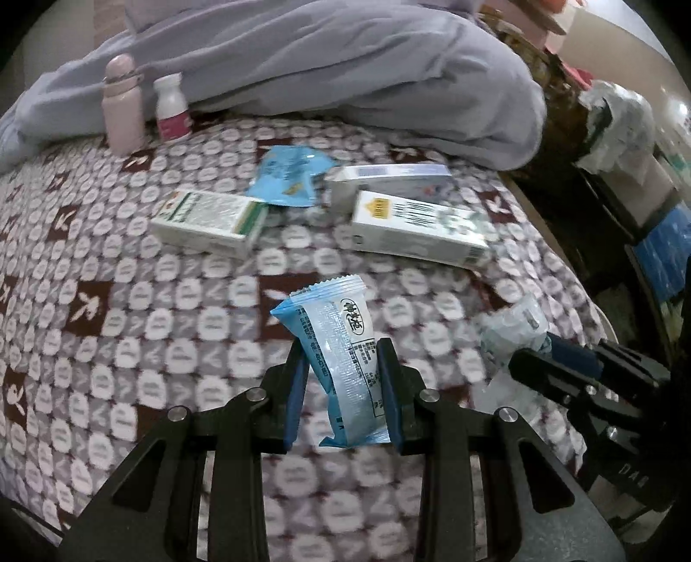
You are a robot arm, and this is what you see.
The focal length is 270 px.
Looking at the spot at [525, 339] and the spot at [215, 400], what sits nearer the lens is the spot at [525, 339].
The camera depth at the spot at [210, 283] is 203 millimeters.
The camera depth at the spot at [200, 357] is 167 millimeters.
In the depth comparison of the spot at [560, 345] and the spot at [508, 178], the closer one is the spot at [560, 345].
From the viewpoint of this photo, the spot at [432, 82] is 248 millimeters away.
The spot at [525, 339] lies at a distance from the spot at [200, 357] of about 201 millimeters.
